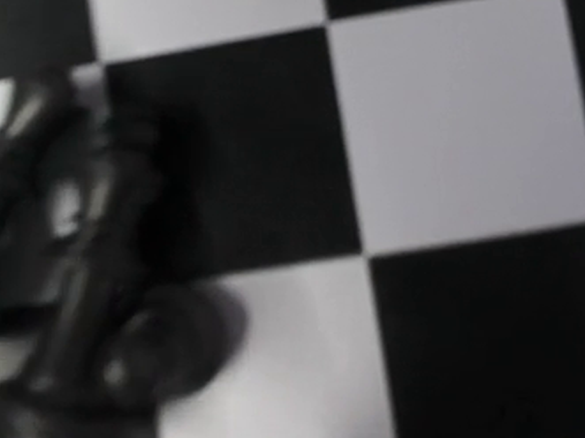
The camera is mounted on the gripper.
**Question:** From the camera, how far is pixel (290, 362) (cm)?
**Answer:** I'd estimate 12.1 cm.

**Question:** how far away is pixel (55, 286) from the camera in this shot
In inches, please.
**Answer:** 4.9 in from the camera.

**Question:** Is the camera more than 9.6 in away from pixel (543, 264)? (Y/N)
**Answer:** N

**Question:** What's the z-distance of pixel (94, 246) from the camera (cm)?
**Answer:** Somewhere near 11.1 cm.

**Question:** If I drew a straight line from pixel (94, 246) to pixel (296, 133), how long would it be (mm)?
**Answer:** About 30 mm.

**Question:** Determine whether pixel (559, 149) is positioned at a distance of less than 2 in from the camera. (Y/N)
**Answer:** N

